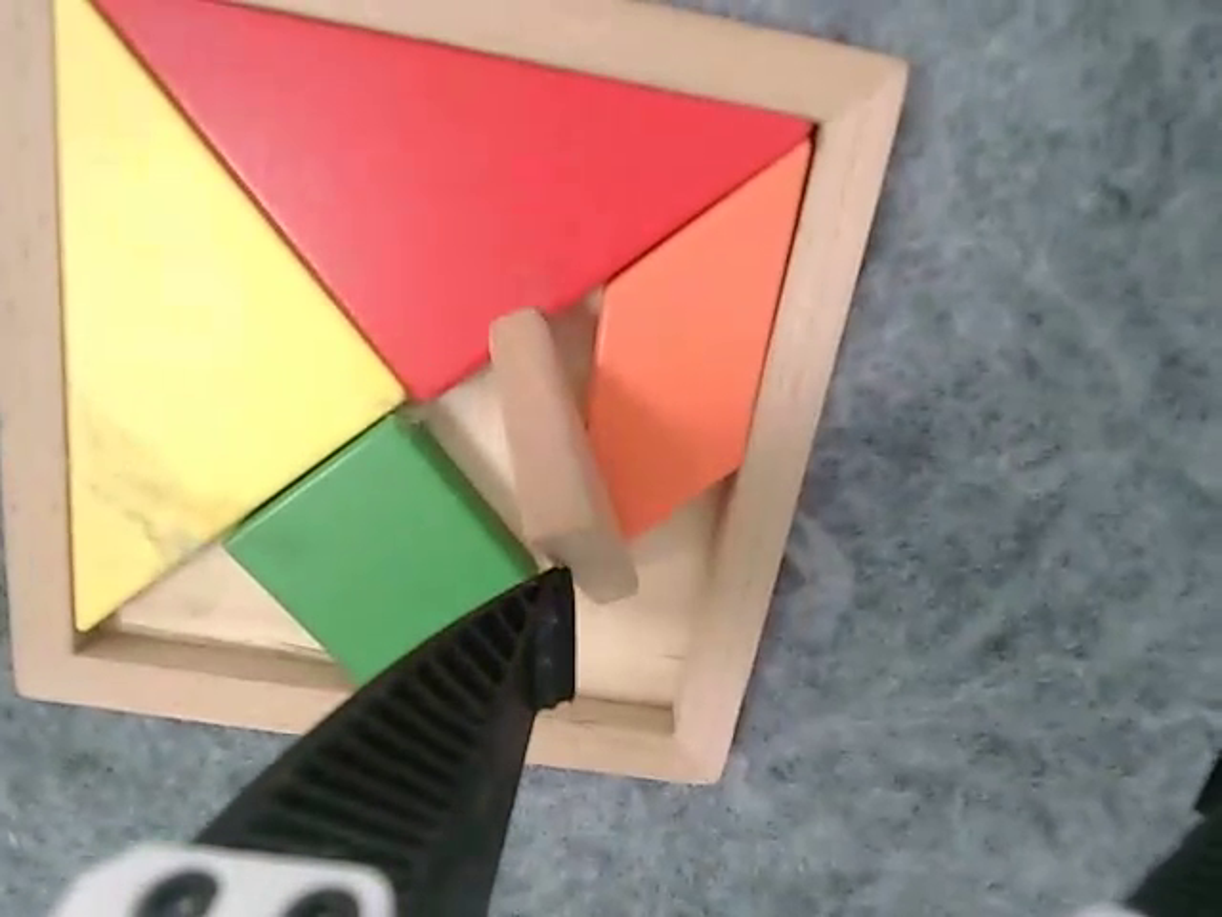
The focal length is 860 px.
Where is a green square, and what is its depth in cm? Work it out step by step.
Pixel: (384, 545)
Endpoints: (296, 619), (470, 486)
Apparent span = √((470 − 296)² + (619 − 486)²) = 219 px
Physical span ≈ 3.6 cm
Depth = focal length × physical span ÷ apparent span = 860 × 3.6 ÷ 219 = 14.1 cm
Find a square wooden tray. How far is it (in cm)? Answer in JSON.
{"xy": [841, 287], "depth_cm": 12.6}
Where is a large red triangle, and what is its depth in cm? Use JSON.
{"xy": [461, 191], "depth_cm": 11.9}
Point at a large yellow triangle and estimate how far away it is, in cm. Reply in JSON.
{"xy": [182, 325], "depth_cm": 12.4}
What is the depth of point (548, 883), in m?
0.171
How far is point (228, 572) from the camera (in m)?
0.146
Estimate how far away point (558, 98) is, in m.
0.116
